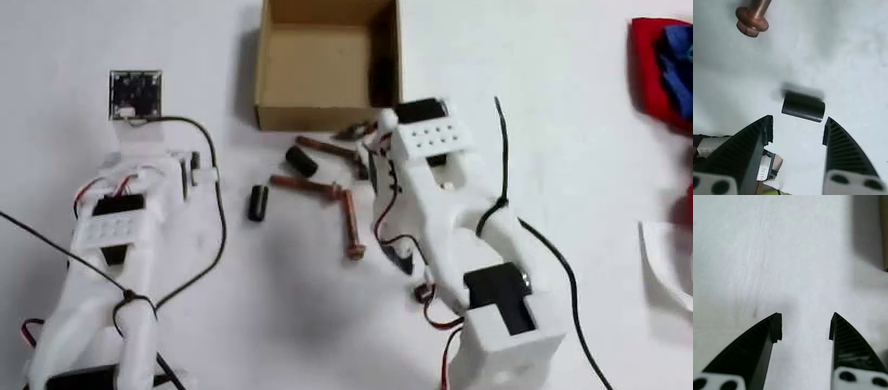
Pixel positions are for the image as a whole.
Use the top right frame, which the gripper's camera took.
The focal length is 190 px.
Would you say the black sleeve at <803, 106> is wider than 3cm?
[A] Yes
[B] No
B
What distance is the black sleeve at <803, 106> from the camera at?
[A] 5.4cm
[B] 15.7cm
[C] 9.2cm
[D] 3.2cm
B
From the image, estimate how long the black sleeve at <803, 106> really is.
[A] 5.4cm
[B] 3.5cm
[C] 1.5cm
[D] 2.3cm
B
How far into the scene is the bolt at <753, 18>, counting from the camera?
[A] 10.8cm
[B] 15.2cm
A
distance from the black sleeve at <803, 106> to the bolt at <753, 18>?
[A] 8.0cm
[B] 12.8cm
A
